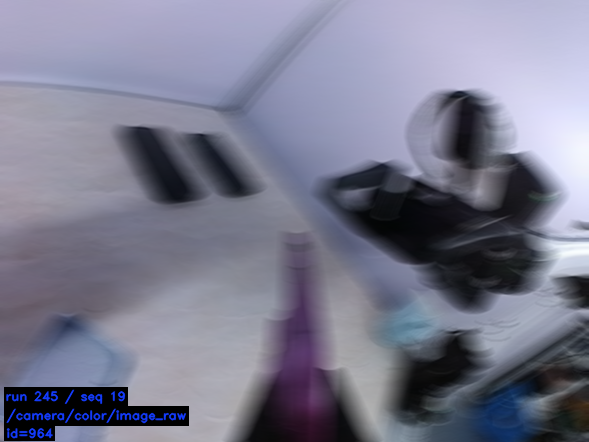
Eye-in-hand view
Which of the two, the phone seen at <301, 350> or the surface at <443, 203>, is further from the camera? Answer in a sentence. The surface at <443, 203> is more distant.
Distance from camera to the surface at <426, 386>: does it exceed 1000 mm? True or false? false
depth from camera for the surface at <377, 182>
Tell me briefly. Looks like 246 mm.
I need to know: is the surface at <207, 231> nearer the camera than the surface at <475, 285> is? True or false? false
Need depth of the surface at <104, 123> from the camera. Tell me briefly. Approximately 419 mm.
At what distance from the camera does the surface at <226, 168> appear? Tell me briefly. About 575 mm from the camera.
